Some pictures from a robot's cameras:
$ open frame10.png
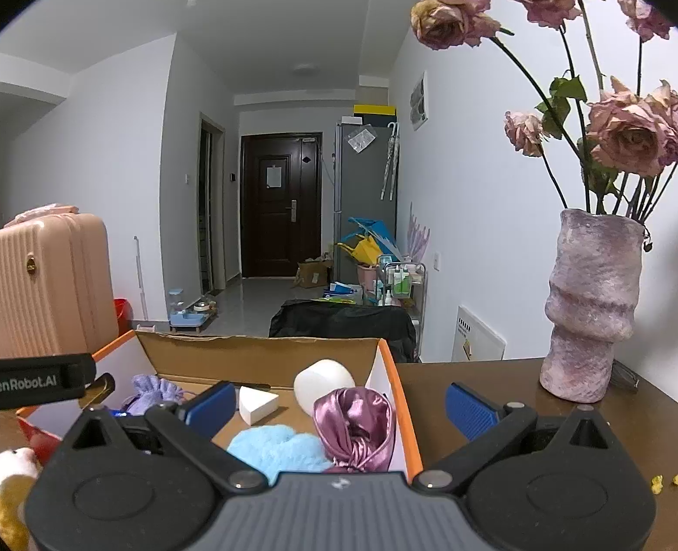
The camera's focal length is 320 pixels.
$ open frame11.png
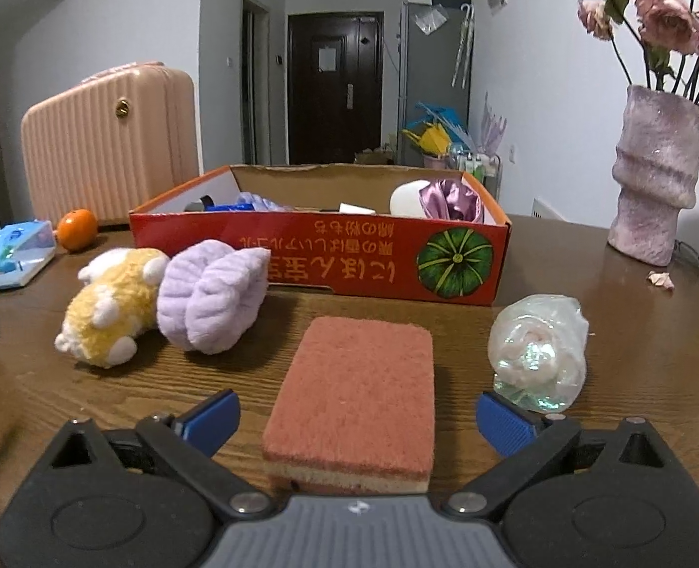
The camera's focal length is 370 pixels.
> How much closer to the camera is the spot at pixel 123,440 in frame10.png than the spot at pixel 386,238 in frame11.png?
22.0 cm
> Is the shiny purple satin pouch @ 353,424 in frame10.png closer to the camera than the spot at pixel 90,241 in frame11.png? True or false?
true
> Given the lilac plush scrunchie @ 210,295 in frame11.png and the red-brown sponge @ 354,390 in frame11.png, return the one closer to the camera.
the red-brown sponge
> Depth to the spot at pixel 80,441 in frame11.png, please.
6.7 cm
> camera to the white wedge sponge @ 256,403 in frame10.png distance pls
31.3 cm
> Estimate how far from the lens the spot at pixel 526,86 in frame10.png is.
73.7 cm
